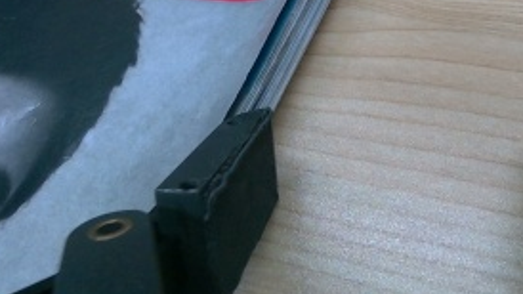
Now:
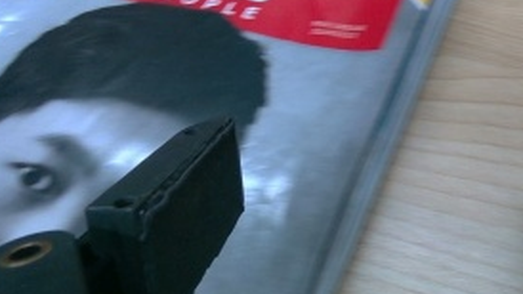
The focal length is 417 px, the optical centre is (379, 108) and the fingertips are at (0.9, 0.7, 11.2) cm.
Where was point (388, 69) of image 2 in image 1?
[269, 18]
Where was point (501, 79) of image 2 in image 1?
[404, 31]
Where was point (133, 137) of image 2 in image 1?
out of view
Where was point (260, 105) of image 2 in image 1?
[130, 65]
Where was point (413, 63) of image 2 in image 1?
[296, 11]
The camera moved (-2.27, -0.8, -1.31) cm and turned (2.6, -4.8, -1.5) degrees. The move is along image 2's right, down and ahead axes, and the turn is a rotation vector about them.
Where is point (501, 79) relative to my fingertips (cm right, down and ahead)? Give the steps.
Match in image 1: (404, 31)
Lens distortion: small
Without the rotation = (404, 31) rotated by (-2.6, 4.8, 1.5) degrees = (441, 51)
Disparity in x = 441 − 501 = -60 px
Pixels from centre = 441 − 379 = 62 px
Depth = (focal length × move right − pixels from centre × move ahead) / disparity = (417 × (-2.27) − 62 × (-1.31)) / (-60) = (-946.59 − (-81.22)) / (-60) = -865.37 / (-60) = 14.4 cm
Right of the camera = (x − centre x) × depth / focal length = (501 − 379) × 14.4 / 417 = 4.2 cm
Down from the camera = (y − centre y) × depth / focal length = (79 − 108) × 14.4 / 417 = -1.0 cm
Offset = (right, down, depth) − fingertips = (4.2, -1.0, 14.4) − (0.9, 0.7, 11.2) = (3.3, -1.7, 3.2) cm
Would the fingertips close on that exact spot? no
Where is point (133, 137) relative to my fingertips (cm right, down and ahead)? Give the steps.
Match in image 1: out of view, so can't triangulate
Depth by eye ≈ 13.4 cm
Right of the camera = (x − centre x) × depth / focal length = (133 − 379) × 13.4 / 417 = -7.9 cm
Down from the camera = (y − centre y) × depth / focal length = (137 − 108) × 13.4 / 417 = 0.9 cm
Offset = (right, down, depth) − fingertips = (-7.9, 0.9, 13.4) − (0.9, 0.7, 11.2) = (-8.8, 0.2, 2.2) cm
Would the fingertips close on that exact spot? no
